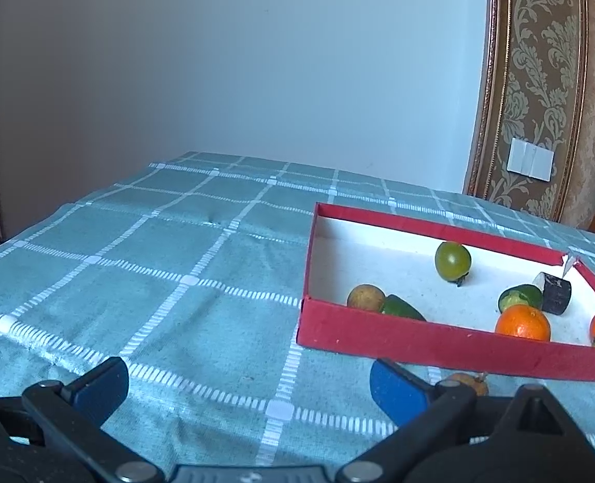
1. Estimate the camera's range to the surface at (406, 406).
0.111 meters
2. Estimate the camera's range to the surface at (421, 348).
0.216 meters
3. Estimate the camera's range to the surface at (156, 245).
0.327 meters
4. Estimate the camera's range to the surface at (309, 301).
0.212 meters
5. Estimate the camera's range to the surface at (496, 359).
0.213 meters
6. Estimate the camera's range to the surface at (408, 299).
0.295 meters
